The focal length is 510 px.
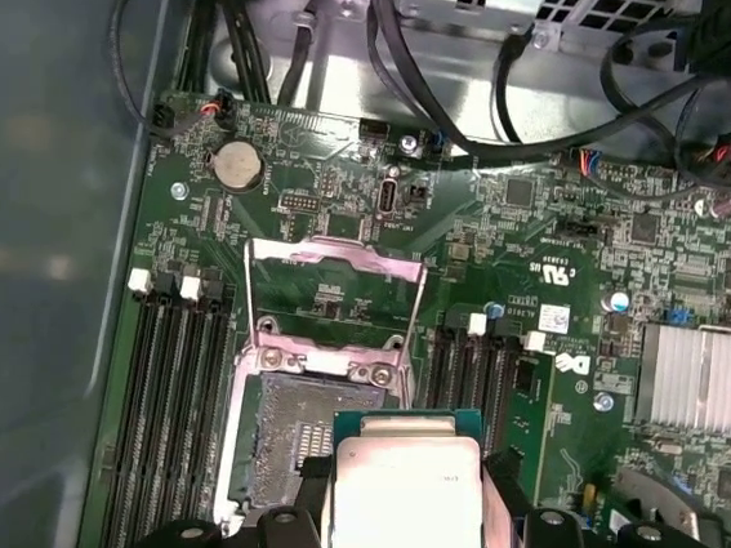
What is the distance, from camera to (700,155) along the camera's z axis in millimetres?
223

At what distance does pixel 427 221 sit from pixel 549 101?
3.42 inches

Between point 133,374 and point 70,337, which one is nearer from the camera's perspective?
point 70,337

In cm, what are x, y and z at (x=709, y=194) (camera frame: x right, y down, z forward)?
(15.6, -3.6, 22.5)

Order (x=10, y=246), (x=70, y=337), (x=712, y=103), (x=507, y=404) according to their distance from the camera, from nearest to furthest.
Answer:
(x=10, y=246) < (x=70, y=337) < (x=507, y=404) < (x=712, y=103)

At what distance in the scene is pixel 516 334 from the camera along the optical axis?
218 millimetres

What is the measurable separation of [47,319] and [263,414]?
8.7 centimetres

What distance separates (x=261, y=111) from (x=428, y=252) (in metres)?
0.096

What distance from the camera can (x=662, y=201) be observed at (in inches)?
8.85

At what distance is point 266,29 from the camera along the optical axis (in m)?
0.244

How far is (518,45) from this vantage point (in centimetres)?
23.5

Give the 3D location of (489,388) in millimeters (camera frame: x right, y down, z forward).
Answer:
(52, 48, 214)

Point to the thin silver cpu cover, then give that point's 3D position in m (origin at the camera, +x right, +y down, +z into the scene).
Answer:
(335, 249), at (-0.012, -0.011, 0.220)

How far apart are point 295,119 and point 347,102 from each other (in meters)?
0.029

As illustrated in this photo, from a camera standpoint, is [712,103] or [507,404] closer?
[507,404]

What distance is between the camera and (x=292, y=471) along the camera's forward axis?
0.213 m

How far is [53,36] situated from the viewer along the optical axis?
0.504 ft

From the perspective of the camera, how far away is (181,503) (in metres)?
0.213
